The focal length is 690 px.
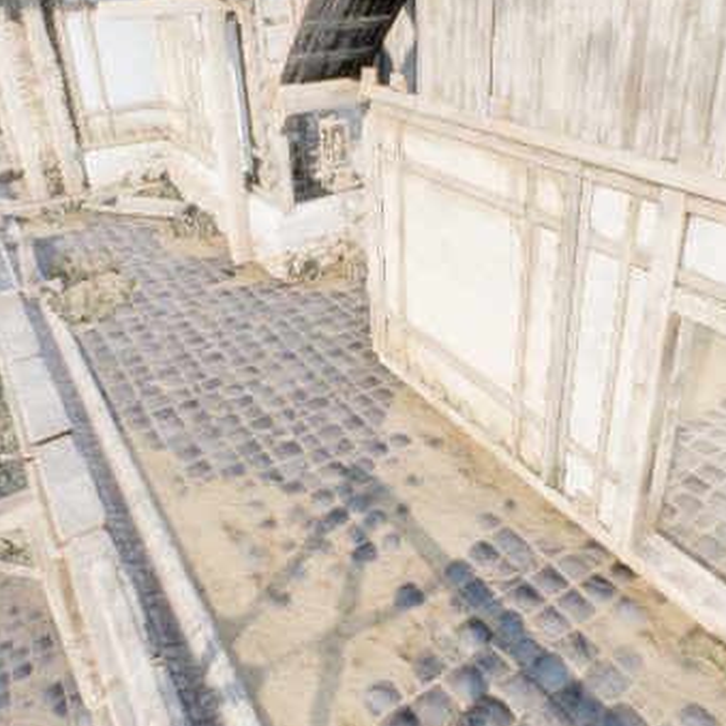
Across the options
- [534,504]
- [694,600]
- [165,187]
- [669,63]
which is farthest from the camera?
[165,187]

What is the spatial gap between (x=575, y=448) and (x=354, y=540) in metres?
1.91

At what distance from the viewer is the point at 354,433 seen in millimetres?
6865

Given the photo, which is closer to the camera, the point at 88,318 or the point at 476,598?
the point at 476,598

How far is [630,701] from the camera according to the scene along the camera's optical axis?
14.7ft

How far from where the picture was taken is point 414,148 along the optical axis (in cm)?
603

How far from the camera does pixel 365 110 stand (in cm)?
654

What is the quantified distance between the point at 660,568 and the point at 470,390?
224 cm

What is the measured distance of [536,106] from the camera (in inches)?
175

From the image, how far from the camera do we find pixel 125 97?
12528mm

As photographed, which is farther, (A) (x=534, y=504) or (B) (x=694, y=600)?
(A) (x=534, y=504)

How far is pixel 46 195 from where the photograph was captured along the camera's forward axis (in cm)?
1265

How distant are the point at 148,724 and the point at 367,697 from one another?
170 cm

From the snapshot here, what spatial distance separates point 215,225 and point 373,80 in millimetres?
6334

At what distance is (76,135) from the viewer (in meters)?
12.9

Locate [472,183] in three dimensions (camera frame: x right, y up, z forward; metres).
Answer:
(0.91, 1.51, 5.48)

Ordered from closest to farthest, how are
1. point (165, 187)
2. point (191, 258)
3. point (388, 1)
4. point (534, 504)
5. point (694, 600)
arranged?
1. point (694, 600)
2. point (388, 1)
3. point (534, 504)
4. point (191, 258)
5. point (165, 187)

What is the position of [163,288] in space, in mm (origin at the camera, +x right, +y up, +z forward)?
(-2793, 1120, 9846)

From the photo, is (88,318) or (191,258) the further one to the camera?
(191,258)

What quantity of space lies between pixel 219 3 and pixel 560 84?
6031 mm

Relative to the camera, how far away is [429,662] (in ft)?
15.8

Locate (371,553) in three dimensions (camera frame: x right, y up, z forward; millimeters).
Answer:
(87, -1454, 5611)

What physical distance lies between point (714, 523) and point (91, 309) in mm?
7622
